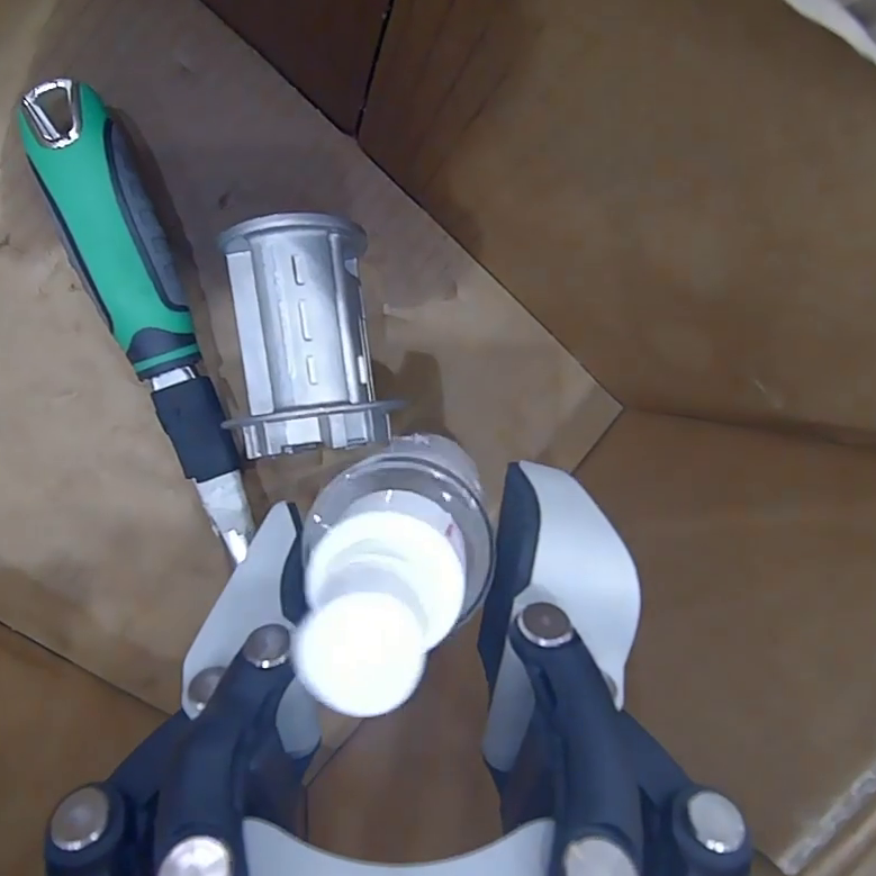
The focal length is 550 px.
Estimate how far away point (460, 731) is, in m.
0.190
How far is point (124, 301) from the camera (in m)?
0.162
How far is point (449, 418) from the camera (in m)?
0.215
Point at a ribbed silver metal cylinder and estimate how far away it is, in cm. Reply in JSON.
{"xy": [299, 326], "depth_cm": 15.2}
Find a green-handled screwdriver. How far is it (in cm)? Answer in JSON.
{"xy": [115, 225], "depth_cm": 15.6}
